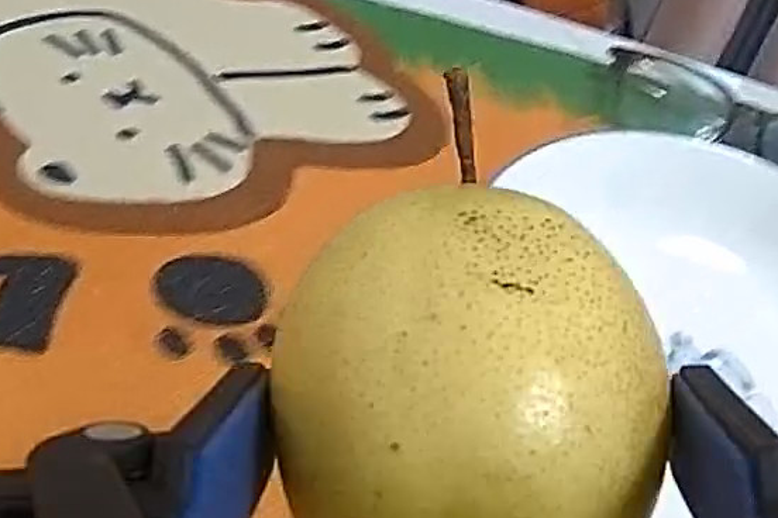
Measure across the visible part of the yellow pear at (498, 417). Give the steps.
Actual size ≈ 5.2 cm
Opposite edges: (275, 428), (667, 410)
Size in the image = √((667 - 275)² + (428 - 410)²) = 392 px
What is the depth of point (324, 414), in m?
0.13
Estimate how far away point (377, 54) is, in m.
0.46
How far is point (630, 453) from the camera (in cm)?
12.9
